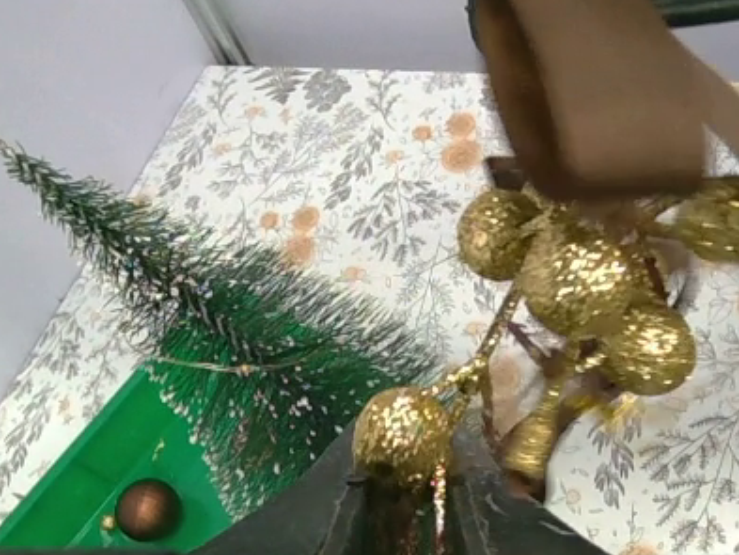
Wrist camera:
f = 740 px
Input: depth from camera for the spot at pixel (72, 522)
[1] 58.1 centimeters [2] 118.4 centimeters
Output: 1
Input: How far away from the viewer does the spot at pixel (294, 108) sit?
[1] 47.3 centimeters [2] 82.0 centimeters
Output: 2
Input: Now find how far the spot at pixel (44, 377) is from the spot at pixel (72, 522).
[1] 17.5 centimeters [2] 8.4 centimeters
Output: 1
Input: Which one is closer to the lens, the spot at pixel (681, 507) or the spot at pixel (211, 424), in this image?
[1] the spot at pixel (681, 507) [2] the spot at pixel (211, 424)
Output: 2
